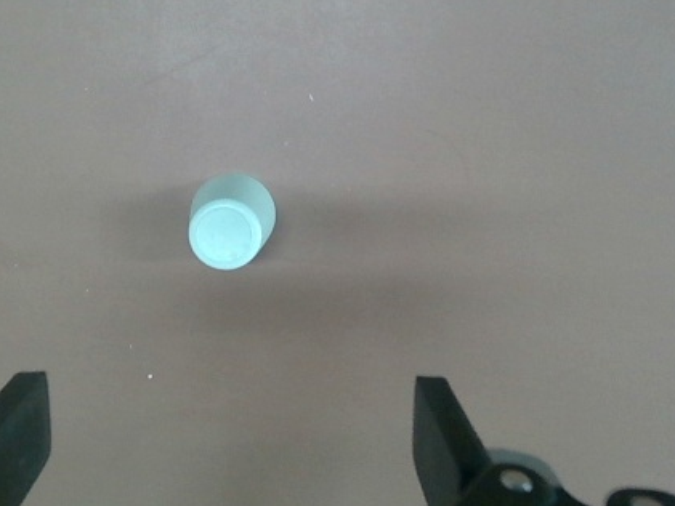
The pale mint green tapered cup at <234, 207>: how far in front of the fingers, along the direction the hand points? 0.31 m
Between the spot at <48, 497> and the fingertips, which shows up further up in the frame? the fingertips
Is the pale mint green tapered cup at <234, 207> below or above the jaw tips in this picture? above
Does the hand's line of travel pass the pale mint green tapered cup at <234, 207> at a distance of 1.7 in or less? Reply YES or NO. YES
